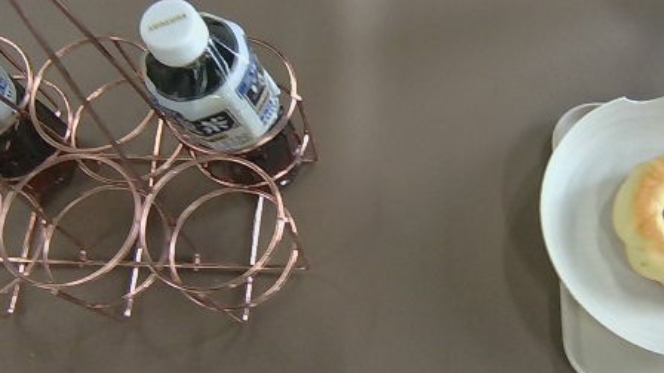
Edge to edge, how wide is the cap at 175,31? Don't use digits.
three centimetres
